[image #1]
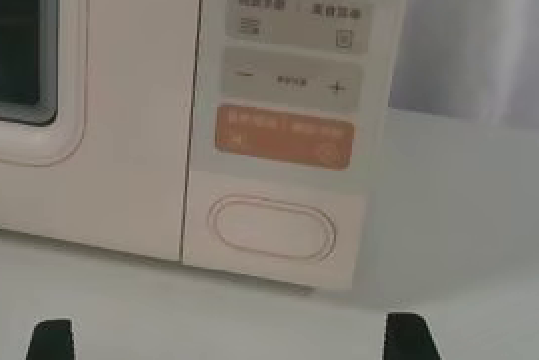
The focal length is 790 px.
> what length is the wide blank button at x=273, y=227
Probably 58 mm.
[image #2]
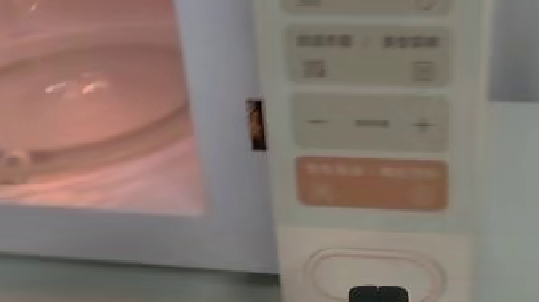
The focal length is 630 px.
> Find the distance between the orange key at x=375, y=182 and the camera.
The camera is 244 mm from the orange key at x=375, y=182.
